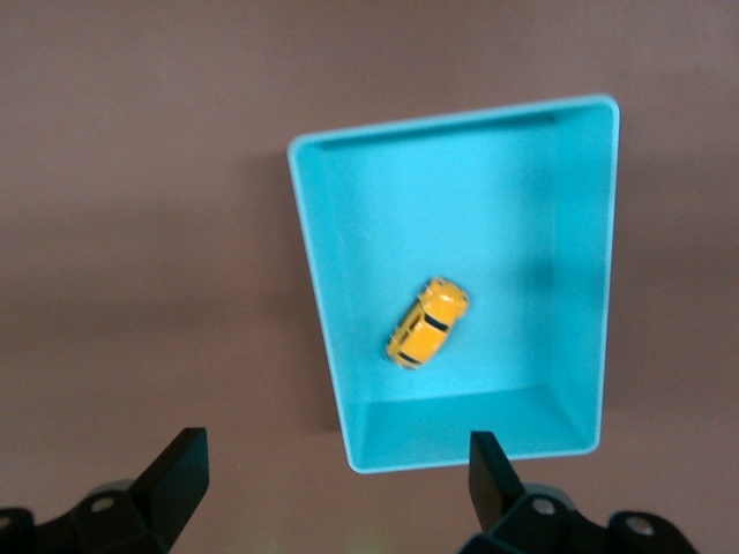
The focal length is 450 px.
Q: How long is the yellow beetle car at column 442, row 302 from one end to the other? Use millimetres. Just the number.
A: 105
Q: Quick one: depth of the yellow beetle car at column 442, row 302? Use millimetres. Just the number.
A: 458
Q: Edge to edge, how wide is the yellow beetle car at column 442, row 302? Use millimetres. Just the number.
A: 46
